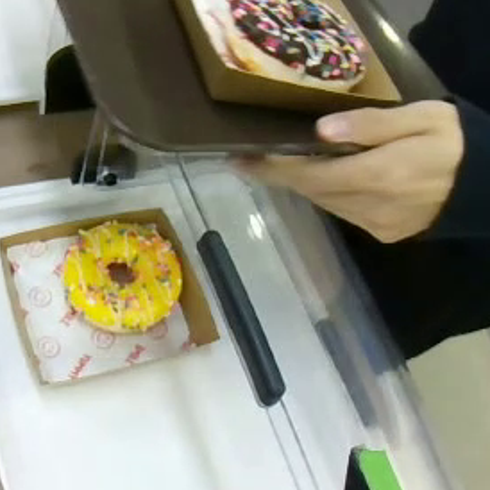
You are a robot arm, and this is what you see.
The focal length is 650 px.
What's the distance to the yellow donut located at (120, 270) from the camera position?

Depth: 50.6 centimetres.

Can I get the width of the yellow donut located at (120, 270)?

I'd put it at 9.2 centimetres.

